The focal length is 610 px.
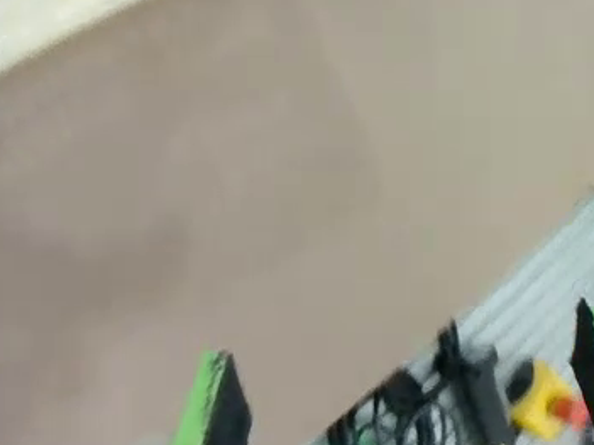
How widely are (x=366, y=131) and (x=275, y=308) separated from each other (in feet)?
0.493

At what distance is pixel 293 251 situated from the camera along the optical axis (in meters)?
0.447

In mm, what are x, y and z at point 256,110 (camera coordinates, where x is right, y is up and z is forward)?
(-29, 77, 423)

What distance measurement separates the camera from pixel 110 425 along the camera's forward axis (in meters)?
0.401

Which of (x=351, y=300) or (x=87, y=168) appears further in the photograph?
(x=351, y=300)

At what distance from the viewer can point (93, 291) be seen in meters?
0.387

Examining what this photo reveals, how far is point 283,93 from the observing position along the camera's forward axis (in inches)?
16.92

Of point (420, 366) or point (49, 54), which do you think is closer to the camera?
point (49, 54)

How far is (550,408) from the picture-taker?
2.330 feet

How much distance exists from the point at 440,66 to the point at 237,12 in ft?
0.592

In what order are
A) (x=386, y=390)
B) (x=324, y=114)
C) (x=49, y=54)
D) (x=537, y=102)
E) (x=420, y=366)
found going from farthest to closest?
(x=420, y=366) > (x=386, y=390) > (x=537, y=102) > (x=324, y=114) > (x=49, y=54)

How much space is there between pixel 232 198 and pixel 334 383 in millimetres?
168

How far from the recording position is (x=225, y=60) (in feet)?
1.340

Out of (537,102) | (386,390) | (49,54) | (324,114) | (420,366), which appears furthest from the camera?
(420,366)

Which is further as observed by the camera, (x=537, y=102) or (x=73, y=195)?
(x=537, y=102)

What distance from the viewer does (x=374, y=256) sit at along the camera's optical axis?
1.569 ft

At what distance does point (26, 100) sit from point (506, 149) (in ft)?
1.311

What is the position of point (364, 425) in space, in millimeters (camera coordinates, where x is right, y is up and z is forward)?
(67, -214, 622)

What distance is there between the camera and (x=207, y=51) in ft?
1.318

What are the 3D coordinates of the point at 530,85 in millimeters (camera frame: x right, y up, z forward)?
(217, 128, 536)

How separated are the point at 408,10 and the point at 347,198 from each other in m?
0.160

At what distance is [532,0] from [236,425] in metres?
0.531

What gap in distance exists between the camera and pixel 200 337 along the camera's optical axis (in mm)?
424
